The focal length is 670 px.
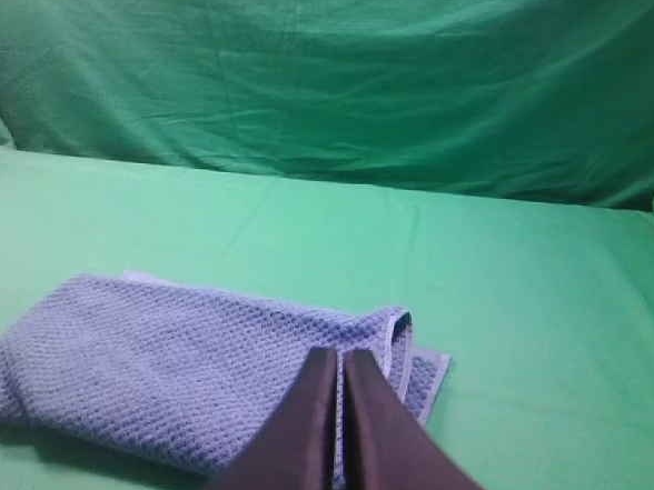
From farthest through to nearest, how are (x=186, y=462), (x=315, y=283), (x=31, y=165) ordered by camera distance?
(x=31, y=165)
(x=315, y=283)
(x=186, y=462)

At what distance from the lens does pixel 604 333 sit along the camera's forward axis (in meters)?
0.661

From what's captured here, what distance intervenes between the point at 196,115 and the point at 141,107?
9.2 cm

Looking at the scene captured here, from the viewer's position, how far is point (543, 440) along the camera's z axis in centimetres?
54.3

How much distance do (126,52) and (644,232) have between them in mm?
765

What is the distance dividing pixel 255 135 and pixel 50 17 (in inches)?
13.77

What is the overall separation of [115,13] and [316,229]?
0.449 m

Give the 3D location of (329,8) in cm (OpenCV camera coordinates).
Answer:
(0.4, -31.2, 90.2)

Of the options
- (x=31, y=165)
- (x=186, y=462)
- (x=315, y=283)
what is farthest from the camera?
(x=31, y=165)

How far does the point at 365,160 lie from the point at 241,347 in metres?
0.473

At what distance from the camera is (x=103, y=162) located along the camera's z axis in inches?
42.96

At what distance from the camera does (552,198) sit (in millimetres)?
947

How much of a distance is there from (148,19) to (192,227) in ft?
1.070

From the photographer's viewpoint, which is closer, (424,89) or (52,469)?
(52,469)

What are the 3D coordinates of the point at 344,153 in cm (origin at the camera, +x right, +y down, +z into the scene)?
(2.6, -13.7, 101.6)

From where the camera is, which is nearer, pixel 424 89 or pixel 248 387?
pixel 248 387

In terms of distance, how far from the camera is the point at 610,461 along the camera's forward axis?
1.711 ft

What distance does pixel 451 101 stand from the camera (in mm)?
916

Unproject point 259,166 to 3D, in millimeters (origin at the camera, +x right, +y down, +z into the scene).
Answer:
(-106, -125, 1070)

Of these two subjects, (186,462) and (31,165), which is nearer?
(186,462)

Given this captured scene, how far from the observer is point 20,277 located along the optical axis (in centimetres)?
79.2

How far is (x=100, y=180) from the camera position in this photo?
1025 millimetres

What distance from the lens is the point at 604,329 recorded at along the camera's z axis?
0.666 metres
